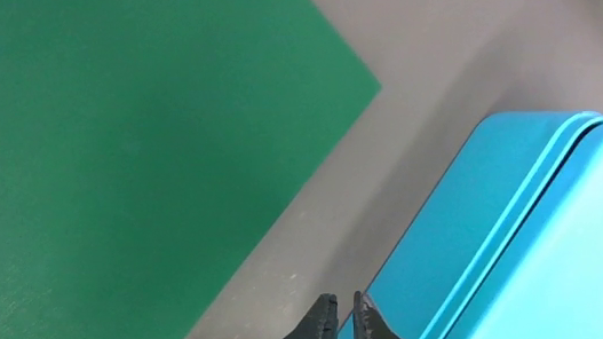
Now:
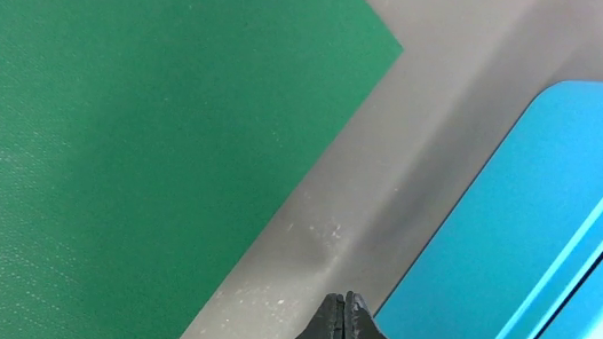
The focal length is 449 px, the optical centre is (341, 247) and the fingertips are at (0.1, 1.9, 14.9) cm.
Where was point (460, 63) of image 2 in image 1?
[421, 100]
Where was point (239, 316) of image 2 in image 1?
[260, 286]
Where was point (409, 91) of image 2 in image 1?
[384, 118]
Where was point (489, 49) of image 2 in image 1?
[441, 90]
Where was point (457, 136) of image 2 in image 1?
[419, 156]
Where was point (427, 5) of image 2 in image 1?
[397, 57]
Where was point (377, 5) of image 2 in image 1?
[360, 52]
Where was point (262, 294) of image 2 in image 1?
[279, 269]
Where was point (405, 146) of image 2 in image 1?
[381, 161]
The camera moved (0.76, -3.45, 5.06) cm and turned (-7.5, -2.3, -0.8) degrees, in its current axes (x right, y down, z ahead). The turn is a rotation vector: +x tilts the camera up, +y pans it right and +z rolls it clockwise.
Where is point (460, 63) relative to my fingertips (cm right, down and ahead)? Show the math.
In image 1: (421, 100)
Lens distortion: small
Corrected for the turn = (421, 100) rotated by (7.5, 2.3, 0.8) degrees = (447, 31)
Disparity in y = 31 - 63 = -32 px
Pixels from centre = 31 - 247 = -216 px
Depth = (focal length · move down - pixels from centre · move ahead) / disparity = (449 · (-3.45) - (-216) · 5.06) / (-32) = (-1549.05 - (-1092.96)) / (-32) = -456.09 / (-32) = 14.3 cm
Right of the camera = (x - centre x) · depth / focal length = (460 - 341) · 14.3 / 449 = 3.8 cm
Down from the camera = (y - centre y) · depth / focal length = (63 - 247) · 14.3 / 449 = -5.9 cm
From the fingertips = (right, down, depth) - fingertips = (3.8, -5.9, 14.3) - (0.1, 1.9, 14.9) = (3.7, -7.8, -0.6) cm
Is that point where the fingertips would close? no
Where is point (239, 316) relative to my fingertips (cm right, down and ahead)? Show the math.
In image 1: (260, 286)
Lens distortion: small
Corrected for the turn = (260, 286) rotated by (7.5, 2.3, 0.8) degrees = (279, 226)
Disparity in y = 226 - 316 = -90 px
Pixels from centre = 226 - 247 = -21 px
Depth = (focal length · move down - pixels from centre · move ahead) / disparity = (449 · (-3.45) - (-21) · 5.06) / (-90) = (-1549.05 - (-106.26)) / (-90) = -1442.79 / (-90) = 16.0 cm
Right of the camera = (x - centre x) · depth / focal length = (239 - 341) · 16.0 / 449 = -3.6 cm
Down from the camera = (y - centre y) · depth / focal length = (316 - 247) · 16.0 / 449 = 2.5 cm
From the fingertips = (right, down, depth) - fingertips = (-3.6, 2.5, 16.0) - (0.1, 1.9, 14.9) = (-3.7, 0.6, 1.1) cm
Is that point where the fingertips would close? maybe
